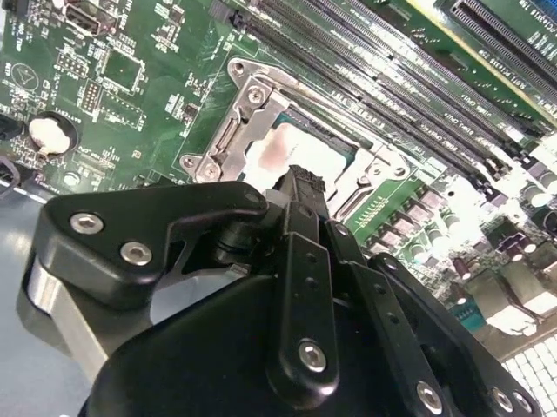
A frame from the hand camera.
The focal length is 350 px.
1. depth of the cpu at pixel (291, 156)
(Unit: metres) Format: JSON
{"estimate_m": 0.168}
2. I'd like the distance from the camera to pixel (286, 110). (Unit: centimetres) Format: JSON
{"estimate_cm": 15.7}
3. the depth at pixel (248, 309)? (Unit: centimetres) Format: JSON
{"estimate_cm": 7.5}
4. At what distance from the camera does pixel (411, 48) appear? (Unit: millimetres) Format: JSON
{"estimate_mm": 142}
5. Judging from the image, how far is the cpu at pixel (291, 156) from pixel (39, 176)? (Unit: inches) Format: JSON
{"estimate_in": 5.6}
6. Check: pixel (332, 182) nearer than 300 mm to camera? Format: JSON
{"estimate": true}
